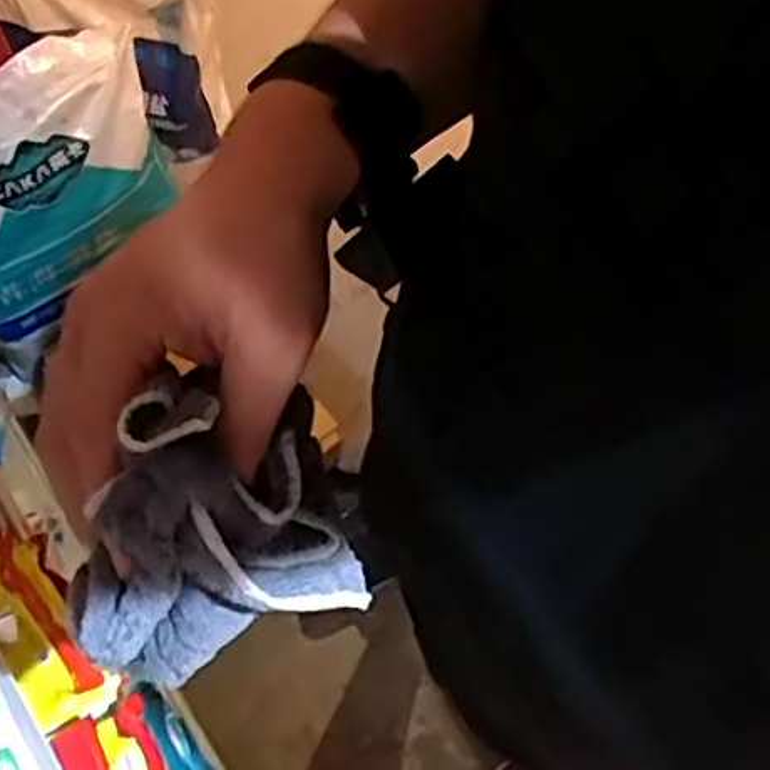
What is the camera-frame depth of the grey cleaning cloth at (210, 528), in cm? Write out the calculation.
Edges: (169, 366), (169, 689)
Real span across the view ≈ 12.2 cm
Span in the image = 689 − 366 = 323 px
Focal length ≈ 970 px
Distance from the camera = focal length × real span / span in the image = 970 × 12.2 / 323 = 36.6 cm
